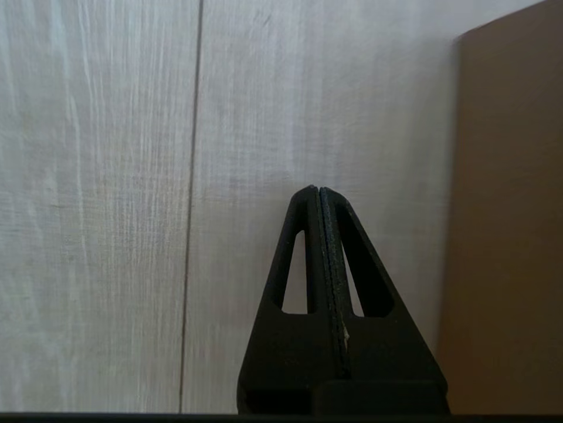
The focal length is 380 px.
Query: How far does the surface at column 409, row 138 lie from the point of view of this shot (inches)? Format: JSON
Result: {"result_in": 6.5}
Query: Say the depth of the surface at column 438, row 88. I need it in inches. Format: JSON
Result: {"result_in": 6.4}
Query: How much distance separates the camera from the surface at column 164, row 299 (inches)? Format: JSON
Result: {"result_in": 6.1}
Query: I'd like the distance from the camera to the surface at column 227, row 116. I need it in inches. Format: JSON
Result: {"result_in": 5.6}
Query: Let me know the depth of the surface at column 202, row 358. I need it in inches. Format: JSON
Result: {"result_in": 6.4}
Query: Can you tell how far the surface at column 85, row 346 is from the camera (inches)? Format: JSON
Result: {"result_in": 6.0}
